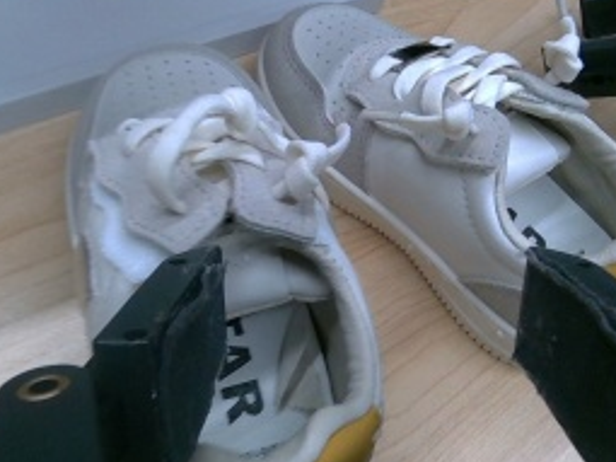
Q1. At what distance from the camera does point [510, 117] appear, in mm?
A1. 160 millimetres.

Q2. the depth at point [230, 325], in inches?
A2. 5.8 inches.

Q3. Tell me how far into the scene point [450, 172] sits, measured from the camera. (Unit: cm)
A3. 14.8 centimetres.

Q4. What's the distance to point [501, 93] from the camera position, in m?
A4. 0.155 metres.

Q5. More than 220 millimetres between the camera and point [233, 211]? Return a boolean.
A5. False

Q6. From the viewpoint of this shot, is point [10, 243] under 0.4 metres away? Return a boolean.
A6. True

